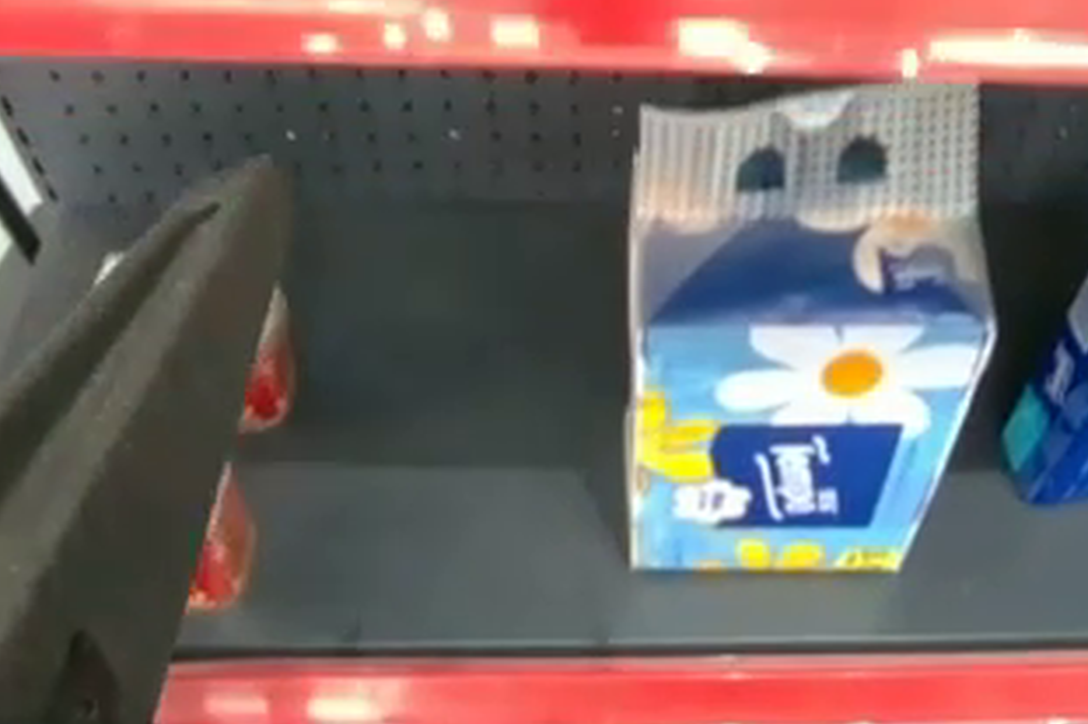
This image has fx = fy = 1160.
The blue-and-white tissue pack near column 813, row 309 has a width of 13.7 centimetres.
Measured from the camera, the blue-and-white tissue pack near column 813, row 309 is 43.6 centimetres away.
